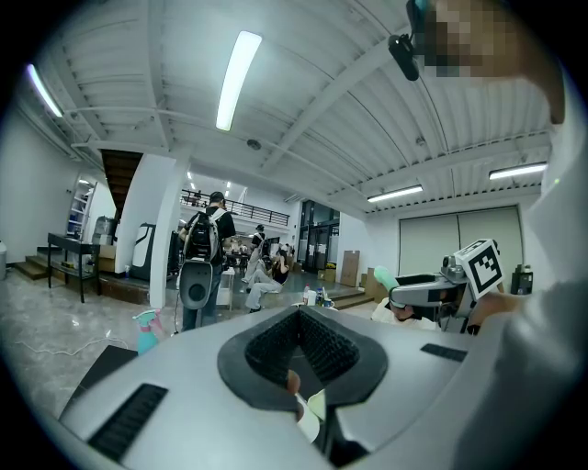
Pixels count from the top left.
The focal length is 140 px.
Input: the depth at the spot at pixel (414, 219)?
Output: 11.0ft
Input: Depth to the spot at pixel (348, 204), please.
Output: 13.1ft
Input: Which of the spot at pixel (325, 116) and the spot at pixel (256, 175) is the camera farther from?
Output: the spot at pixel (256, 175)
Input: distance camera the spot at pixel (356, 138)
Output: 5.4ft
